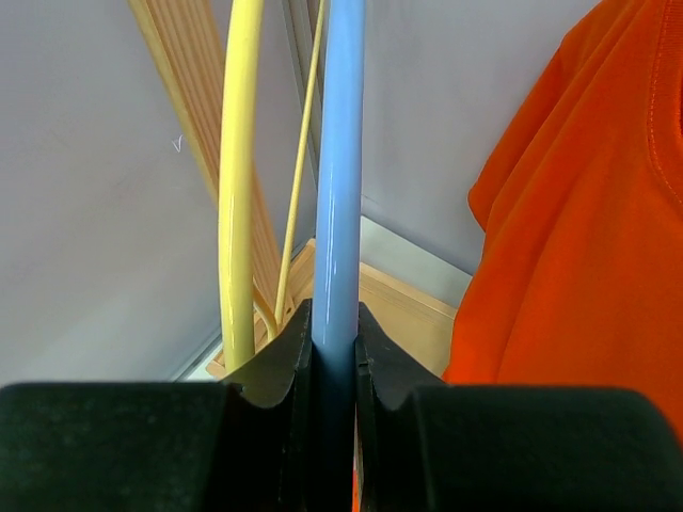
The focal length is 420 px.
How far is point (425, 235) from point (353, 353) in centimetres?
55.5

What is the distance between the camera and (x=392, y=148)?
54.6 centimetres

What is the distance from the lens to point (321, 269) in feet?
0.345

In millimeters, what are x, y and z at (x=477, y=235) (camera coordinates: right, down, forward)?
(182, -34, 563)

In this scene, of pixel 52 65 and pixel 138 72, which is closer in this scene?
pixel 52 65

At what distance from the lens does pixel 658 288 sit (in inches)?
7.73

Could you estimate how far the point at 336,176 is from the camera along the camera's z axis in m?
0.106

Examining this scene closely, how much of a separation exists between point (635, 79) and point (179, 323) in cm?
55.0

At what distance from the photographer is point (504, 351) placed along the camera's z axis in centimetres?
37.8

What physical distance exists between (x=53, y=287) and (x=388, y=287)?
1.289 ft

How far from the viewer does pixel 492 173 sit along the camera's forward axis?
40.6 cm

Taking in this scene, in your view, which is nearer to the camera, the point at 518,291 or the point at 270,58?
the point at 518,291

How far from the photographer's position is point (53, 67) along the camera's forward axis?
0.301m

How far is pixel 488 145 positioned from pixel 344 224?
38.4cm

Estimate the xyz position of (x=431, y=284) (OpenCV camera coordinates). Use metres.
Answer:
(0.134, 0.037, 0.632)

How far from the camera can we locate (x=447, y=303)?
611 millimetres

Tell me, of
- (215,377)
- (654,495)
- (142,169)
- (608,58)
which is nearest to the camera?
(654,495)

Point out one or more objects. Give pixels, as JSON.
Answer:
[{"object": "yellow hanger", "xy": [240, 160]}, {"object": "light blue hanger", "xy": [339, 160]}]
